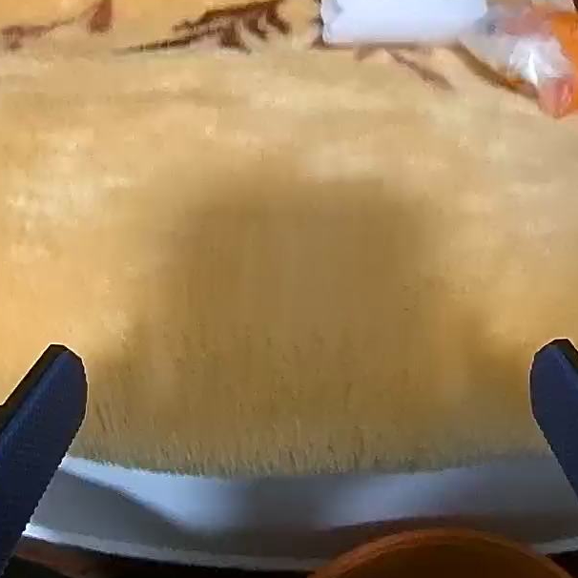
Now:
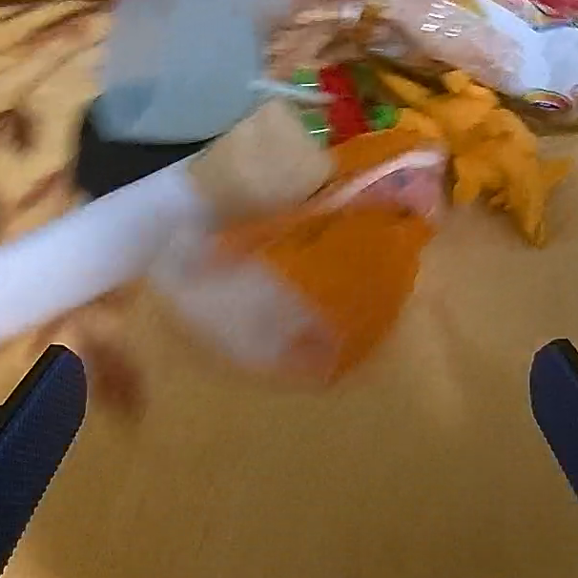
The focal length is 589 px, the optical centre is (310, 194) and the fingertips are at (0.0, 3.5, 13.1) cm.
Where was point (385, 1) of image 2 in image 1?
out of view
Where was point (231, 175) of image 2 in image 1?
out of view
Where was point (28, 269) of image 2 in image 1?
[379, 1]
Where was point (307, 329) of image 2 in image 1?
[566, 75]
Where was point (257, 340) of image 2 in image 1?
[536, 68]
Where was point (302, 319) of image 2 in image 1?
[566, 67]
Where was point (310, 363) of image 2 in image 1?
[557, 98]
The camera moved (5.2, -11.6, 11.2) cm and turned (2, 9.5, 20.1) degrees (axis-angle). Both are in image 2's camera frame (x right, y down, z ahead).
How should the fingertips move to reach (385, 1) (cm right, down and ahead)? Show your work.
Match in image 1: out of view, so can't triangulate
Depth by eye ≈ 21.7 cm
Right of the camera ≈ 2.9 cm
Down from the camera ≈ -7.4 cm
Offset = (right, down, depth) - fingertips = (2.9, -7.4, 21.7) - (0.0, 3.5, 13.1) = (2.9, -10.9, 8.6) cm
Would closing now pinch that exact spot? no
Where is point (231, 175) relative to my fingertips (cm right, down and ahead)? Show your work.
Match in image 1: out of view, so can't triangulate
Depth by eye ≈ 19.2 cm
Right of the camera = (x - centre x) × depth / focal length = (231 - 310) × 19.2 / 589 = -2.6 cm
Down from the camera = (y - centre y) × depth / focal length = (175 - 194) × 19.2 / 589 = -0.6 cm
Offset = (right, down, depth) - fingertips = (-2.6, -0.6, 19.2) - (0.0, 3.5, 13.1) = (-2.6, -4.1, 6.1) cm
Would closing now pinch that exact spot? no
